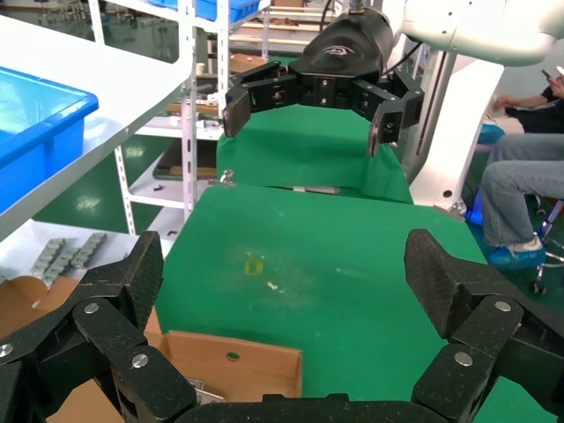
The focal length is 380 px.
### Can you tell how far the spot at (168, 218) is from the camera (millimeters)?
2079 millimeters

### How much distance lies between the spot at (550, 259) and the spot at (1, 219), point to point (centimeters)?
264.7 centimeters

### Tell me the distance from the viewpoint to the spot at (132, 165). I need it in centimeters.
258.7 centimeters

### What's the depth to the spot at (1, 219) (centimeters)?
29.7 centimeters

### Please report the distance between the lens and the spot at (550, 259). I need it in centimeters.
226.6 centimeters

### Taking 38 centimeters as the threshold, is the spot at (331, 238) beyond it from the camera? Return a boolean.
true

